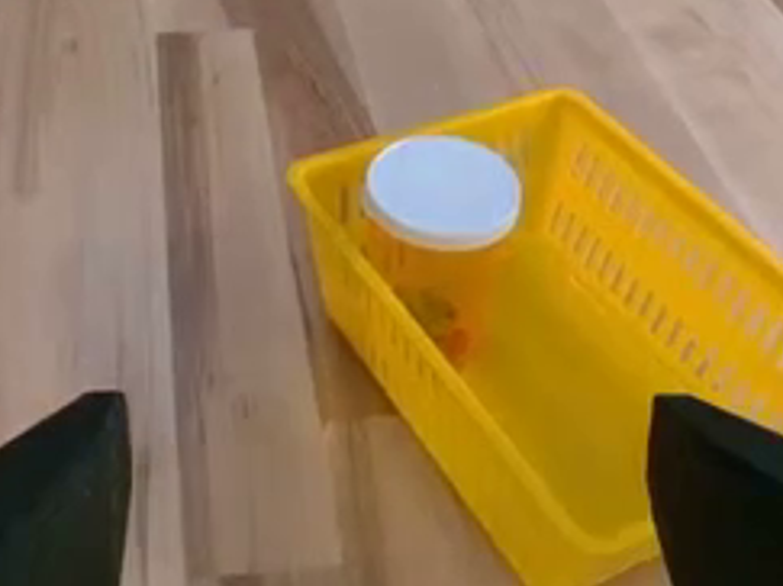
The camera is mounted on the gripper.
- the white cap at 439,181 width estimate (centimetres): 4.5
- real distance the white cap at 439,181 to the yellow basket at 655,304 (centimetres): 9.2
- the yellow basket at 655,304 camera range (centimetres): 34.4
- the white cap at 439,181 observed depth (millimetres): 307
